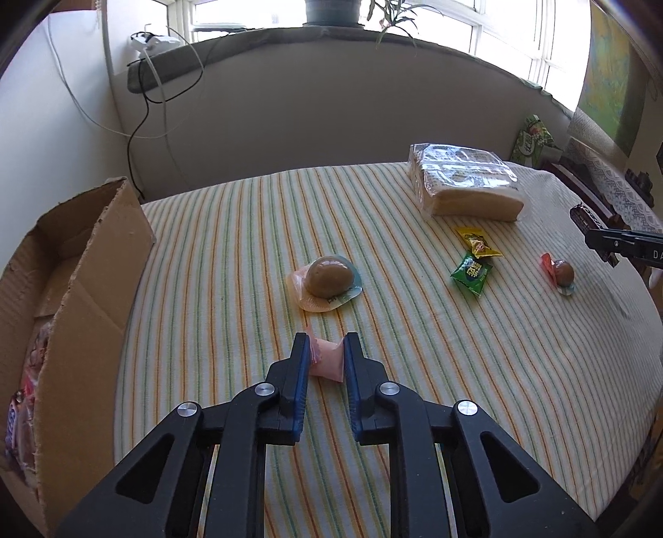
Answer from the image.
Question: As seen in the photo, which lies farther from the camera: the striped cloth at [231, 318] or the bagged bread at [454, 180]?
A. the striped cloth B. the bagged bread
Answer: B

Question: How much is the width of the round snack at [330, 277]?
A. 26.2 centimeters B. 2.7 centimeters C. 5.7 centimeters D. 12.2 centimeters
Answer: B

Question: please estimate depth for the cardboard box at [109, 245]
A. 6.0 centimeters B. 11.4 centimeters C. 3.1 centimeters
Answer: B

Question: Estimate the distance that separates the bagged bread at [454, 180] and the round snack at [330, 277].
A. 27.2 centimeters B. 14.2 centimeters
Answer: B

